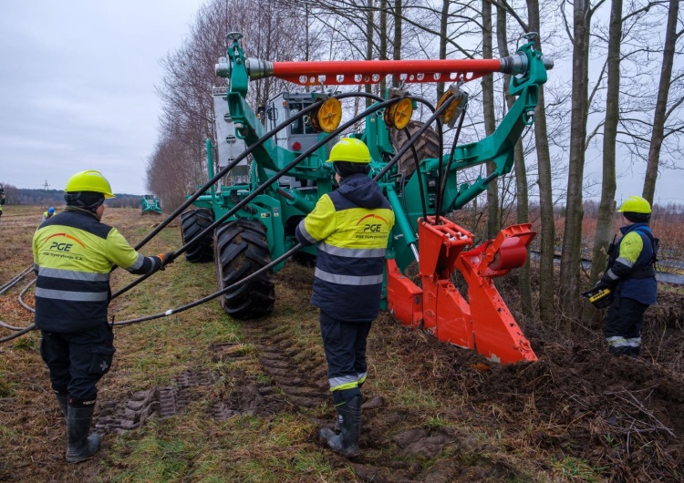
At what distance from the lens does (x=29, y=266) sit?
35.6 ft

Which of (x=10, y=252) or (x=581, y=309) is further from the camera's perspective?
(x=10, y=252)

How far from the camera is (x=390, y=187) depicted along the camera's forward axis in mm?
5242

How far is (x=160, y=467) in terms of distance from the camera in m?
2.92

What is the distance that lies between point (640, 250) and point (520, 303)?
305cm

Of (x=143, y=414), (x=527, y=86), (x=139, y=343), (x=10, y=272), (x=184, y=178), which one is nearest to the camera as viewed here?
(x=143, y=414)

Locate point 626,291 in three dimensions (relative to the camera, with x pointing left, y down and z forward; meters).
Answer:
(-2.96, 0.52, 5.05)

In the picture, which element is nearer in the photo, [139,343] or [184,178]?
[139,343]

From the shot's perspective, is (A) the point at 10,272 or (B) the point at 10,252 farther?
(B) the point at 10,252

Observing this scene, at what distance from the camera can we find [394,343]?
4.77 metres

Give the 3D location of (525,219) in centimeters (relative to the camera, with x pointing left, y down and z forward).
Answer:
(-312, -38, 823)

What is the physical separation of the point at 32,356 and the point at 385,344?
138 inches

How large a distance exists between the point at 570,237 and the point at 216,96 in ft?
17.9

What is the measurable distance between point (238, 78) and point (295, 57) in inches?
580

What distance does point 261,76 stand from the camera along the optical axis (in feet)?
13.4

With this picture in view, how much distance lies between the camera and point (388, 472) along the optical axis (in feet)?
9.45

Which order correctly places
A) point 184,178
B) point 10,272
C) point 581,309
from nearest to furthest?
point 581,309 < point 10,272 < point 184,178

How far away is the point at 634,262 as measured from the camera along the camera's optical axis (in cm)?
494

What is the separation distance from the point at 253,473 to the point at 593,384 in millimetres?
2361

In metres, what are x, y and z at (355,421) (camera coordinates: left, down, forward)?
(-0.08, 1.14, 3.08)

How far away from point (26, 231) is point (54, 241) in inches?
825

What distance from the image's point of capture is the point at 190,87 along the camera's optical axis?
21891 millimetres

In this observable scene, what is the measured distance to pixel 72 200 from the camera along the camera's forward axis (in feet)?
10.4
